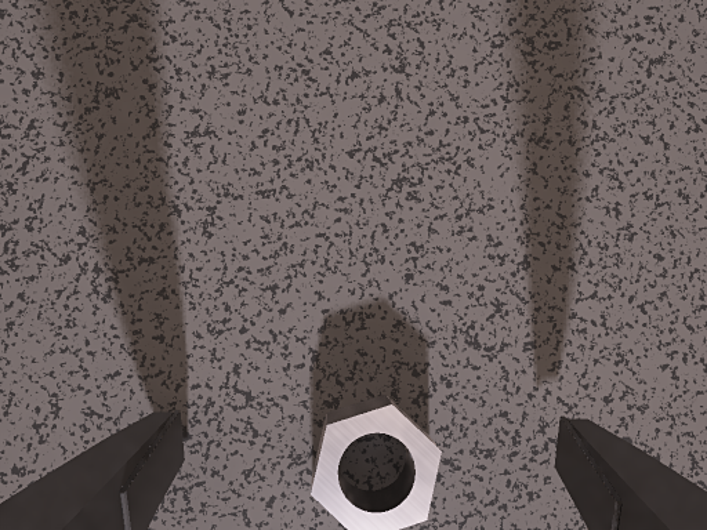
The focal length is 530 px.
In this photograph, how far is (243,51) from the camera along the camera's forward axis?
0.437 ft

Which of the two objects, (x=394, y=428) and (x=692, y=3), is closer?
(x=394, y=428)

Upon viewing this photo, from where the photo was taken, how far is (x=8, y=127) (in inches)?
5.06

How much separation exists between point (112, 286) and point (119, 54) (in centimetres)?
5.8

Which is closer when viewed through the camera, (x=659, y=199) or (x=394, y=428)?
(x=394, y=428)

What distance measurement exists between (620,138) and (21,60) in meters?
0.15

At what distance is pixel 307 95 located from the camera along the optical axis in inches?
5.24

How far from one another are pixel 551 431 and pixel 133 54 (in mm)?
139

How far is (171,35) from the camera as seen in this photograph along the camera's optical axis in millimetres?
132

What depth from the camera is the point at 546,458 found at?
5.10 inches

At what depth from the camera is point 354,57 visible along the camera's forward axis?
0.14m

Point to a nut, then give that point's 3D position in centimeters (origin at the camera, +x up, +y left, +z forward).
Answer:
(391, 498), at (-5.3, -0.9, 11.9)

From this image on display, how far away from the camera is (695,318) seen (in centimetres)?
13.4

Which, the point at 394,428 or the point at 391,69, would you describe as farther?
the point at 391,69

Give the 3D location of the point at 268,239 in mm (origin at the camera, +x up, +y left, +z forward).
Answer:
(6, 21, 130)

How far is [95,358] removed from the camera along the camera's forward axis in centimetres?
12.6

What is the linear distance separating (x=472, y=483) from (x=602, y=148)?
0.09 meters

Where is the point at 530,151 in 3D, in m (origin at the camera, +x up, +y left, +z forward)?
(0.029, -0.045, 0.135)
